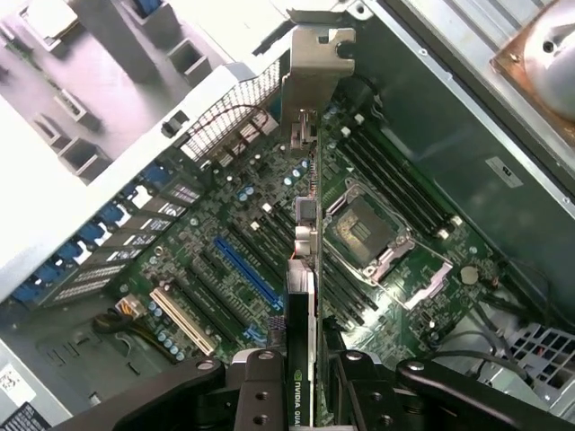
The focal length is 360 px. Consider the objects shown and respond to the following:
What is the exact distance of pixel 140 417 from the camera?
79 millimetres

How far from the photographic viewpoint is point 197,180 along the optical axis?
0.33 meters

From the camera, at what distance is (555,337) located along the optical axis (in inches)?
13.76

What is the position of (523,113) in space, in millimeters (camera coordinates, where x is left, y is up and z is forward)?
(-282, 126, 416)

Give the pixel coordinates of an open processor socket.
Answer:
(370, 230)

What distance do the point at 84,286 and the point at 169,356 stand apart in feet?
0.37

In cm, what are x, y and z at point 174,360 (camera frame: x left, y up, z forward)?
(11.5, -14.5, 36.2)

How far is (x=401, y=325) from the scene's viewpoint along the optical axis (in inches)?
14.70

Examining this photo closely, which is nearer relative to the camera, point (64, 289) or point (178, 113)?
point (178, 113)

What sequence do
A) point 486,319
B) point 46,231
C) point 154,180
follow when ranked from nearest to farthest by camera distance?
1. point 46,231
2. point 154,180
3. point 486,319

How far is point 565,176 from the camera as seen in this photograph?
233 millimetres

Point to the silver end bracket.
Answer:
(317, 81)

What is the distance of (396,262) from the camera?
0.37 meters

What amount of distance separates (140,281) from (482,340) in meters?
0.37

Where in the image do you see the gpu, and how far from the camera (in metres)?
(305, 287), 0.139 metres

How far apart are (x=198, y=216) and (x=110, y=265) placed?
9.7cm

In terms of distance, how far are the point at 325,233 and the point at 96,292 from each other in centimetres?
24.0

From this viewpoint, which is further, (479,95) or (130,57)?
(130,57)

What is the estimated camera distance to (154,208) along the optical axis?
29.2 cm

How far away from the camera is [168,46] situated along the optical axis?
40.0 centimetres
